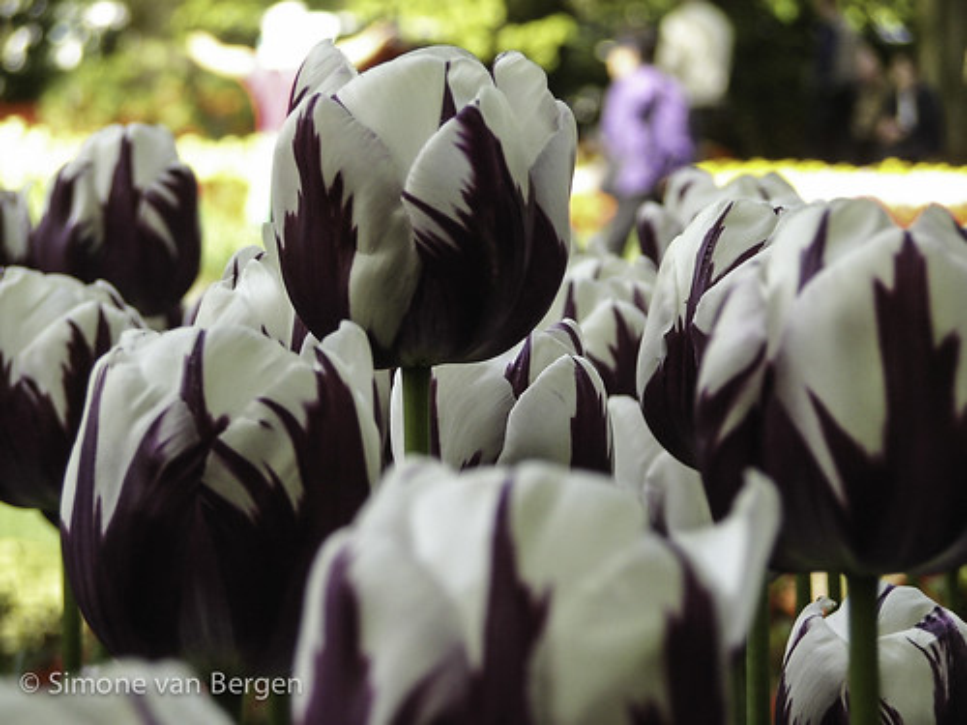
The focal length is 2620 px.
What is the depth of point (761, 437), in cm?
46.6
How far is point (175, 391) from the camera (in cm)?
47.0
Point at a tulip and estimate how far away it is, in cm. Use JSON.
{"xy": [213, 488], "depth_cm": 47.0}
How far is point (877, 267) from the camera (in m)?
0.463
